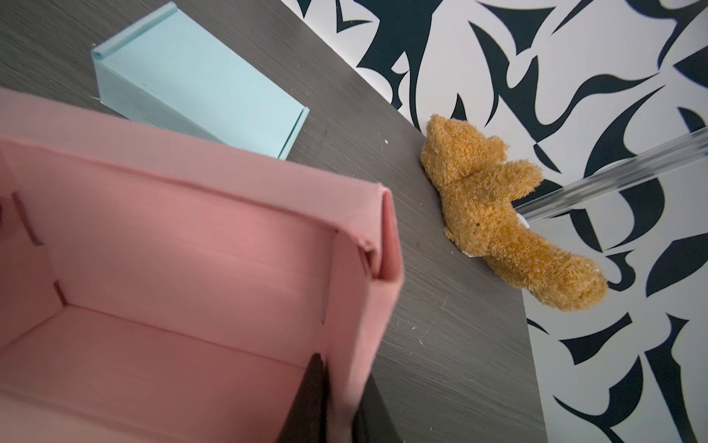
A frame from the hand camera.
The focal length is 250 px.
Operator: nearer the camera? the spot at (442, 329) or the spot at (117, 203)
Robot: spot at (117, 203)
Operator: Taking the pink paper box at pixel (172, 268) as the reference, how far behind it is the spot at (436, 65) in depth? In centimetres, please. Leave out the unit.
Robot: 34.6
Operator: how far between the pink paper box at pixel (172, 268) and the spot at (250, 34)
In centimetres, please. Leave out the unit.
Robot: 35.0
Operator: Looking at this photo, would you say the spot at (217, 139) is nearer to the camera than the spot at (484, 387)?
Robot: yes
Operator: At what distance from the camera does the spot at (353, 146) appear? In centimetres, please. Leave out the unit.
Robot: 37.6
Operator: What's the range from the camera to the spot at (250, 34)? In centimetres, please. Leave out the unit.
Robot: 34.3
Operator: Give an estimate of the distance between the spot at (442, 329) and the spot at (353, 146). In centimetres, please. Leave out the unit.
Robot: 27.5
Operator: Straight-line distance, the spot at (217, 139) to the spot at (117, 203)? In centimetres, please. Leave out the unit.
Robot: 12.5
